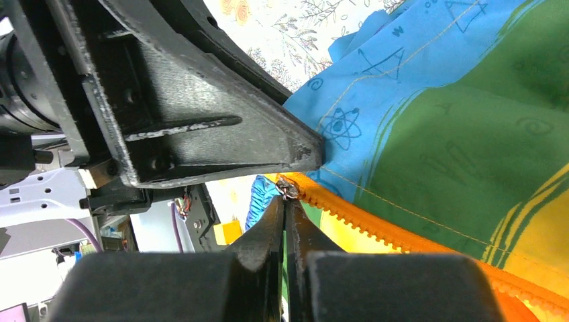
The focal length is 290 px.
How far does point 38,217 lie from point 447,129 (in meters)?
0.43

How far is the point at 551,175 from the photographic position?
89mm

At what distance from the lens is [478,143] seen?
0.10 meters

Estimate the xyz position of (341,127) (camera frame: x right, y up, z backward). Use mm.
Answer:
(21, 14, -110)

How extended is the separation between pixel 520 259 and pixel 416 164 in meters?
0.05

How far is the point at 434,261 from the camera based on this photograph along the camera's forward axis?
34 mm

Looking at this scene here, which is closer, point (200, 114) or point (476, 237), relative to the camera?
point (476, 237)

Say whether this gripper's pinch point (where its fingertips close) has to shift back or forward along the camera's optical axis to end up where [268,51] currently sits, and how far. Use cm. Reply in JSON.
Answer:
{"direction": "forward", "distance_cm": 14.1}

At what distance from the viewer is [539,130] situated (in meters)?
0.09

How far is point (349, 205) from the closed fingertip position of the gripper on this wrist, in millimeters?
45

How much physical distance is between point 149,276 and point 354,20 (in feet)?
0.73

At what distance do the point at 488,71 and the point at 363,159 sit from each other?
0.08 meters

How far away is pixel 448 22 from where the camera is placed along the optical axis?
138 mm

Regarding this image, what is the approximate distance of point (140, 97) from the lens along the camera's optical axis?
0.12 m

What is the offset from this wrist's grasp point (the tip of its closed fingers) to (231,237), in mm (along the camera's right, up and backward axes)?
(-71, -76, -225)

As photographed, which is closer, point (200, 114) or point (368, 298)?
point (368, 298)

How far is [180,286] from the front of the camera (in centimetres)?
3.2

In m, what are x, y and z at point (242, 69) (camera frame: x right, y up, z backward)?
(-0.020, 0.042, -0.128)

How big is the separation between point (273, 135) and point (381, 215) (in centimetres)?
5.1

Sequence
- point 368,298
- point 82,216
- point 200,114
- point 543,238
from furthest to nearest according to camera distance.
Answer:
1. point 82,216
2. point 200,114
3. point 543,238
4. point 368,298

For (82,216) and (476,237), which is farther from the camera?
(82,216)

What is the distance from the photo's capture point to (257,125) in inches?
4.55

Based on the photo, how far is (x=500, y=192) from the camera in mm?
94

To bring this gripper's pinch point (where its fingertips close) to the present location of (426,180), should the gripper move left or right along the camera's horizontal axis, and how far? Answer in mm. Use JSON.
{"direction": "right", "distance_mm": 50}

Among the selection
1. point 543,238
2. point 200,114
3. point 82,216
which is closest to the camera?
point 543,238

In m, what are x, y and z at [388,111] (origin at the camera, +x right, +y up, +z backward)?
(0.037, 0.019, -0.106)
